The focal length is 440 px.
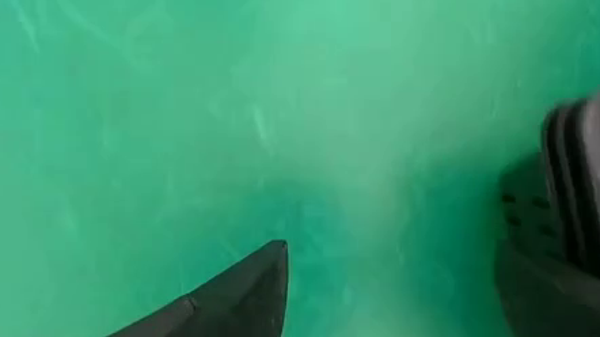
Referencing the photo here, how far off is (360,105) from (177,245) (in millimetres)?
72

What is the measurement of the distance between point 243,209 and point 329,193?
2.7 centimetres

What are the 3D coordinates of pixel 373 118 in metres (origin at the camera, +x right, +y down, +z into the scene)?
(0.025, -0.016, 0.142)

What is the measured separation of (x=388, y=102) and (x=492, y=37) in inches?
1.74

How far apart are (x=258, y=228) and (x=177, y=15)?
0.233 feet

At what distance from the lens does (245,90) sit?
0.141 metres

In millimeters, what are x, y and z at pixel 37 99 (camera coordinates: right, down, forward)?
(-77, -20, 139)

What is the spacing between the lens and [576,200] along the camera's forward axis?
8.9cm

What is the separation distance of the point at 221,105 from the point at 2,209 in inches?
2.74

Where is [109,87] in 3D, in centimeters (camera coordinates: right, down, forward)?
(-5.7, -2.4, 14.0)

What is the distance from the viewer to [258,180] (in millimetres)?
139

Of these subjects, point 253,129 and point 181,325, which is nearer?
point 181,325

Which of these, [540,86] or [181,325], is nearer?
[181,325]

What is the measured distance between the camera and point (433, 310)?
0.138 meters

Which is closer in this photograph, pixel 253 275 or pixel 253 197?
pixel 253 275

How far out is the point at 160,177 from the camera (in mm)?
138

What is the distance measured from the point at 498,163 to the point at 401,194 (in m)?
0.036

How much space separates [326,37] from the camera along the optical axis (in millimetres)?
144

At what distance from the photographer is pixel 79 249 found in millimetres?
136

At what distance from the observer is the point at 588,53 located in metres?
0.147

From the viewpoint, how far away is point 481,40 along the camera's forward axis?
146mm
